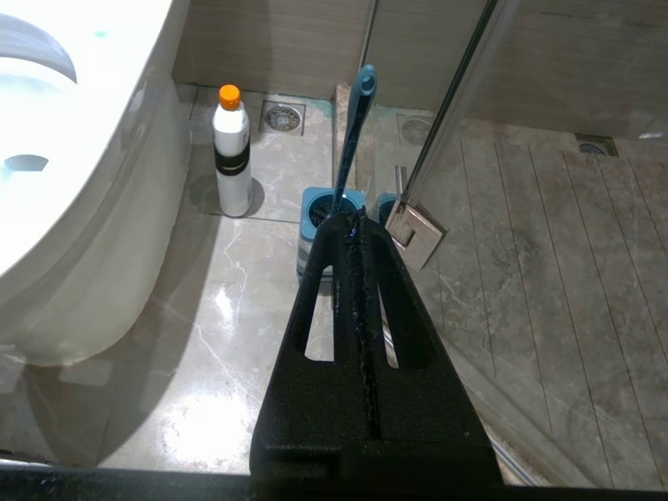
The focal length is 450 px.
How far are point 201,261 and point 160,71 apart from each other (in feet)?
1.283

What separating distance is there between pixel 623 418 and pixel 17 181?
1.031 metres

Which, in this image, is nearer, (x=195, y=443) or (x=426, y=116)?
(x=426, y=116)

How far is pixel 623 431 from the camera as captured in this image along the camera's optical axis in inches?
29.87

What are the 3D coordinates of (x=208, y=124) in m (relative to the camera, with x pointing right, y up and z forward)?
(-0.293, 0.291, 1.017)

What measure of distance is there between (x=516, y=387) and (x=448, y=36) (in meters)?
0.594

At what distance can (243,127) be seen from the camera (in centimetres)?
72.8

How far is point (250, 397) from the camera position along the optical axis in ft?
2.395

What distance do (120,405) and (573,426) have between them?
29.20 inches

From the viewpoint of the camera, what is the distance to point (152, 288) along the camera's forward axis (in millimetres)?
805

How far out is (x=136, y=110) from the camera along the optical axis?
491 mm

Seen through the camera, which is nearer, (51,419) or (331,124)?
(51,419)

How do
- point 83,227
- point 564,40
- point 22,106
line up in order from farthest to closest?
point 22,106 > point 83,227 > point 564,40

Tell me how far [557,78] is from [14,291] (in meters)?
0.504

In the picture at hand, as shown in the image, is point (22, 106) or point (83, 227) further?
point (22, 106)

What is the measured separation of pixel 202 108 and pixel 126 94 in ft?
1.969

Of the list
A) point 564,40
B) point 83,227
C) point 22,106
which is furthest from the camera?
point 22,106

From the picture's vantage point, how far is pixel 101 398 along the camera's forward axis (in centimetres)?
69.7

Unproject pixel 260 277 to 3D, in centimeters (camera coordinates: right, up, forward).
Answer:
(-14.2, -5.2, 84.4)

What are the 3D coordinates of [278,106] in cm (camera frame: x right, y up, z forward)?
(-13.8, 35.2, 108.3)

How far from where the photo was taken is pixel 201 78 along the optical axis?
3.434 ft

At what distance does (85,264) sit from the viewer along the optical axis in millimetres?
539

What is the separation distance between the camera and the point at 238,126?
2.354 ft
